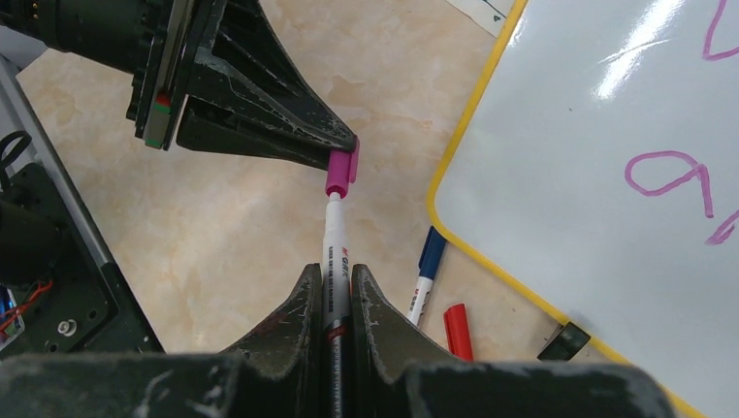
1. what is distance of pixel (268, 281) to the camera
About 312 mm
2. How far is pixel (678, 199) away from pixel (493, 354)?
About 134 mm
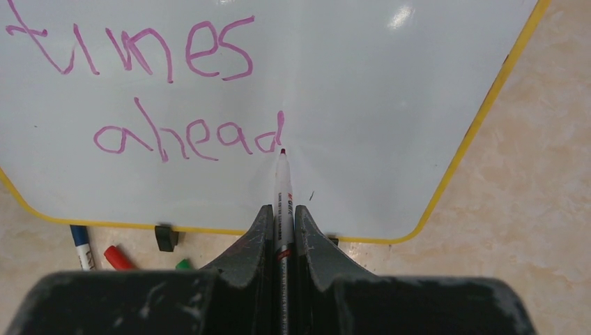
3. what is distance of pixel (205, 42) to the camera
About 166 mm
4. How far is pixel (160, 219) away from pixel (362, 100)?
About 195 mm
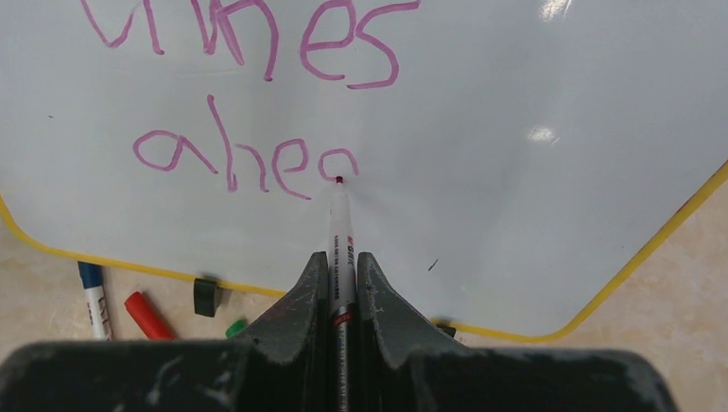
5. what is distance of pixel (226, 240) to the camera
About 229 mm
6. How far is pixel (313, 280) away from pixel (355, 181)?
About 97 mm
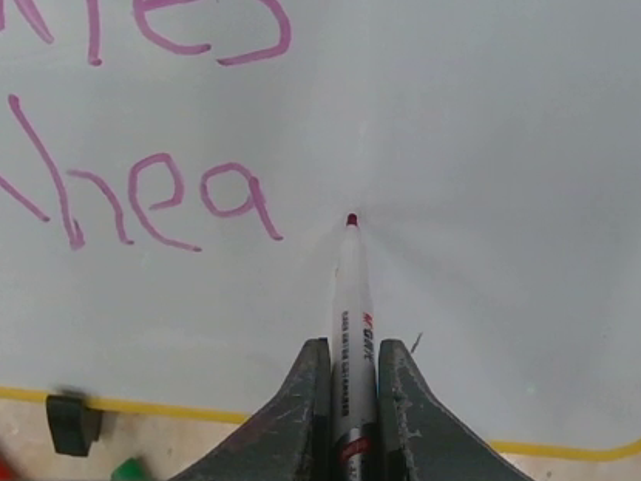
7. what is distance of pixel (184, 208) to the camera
About 207 mm
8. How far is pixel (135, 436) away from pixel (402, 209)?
About 168 mm
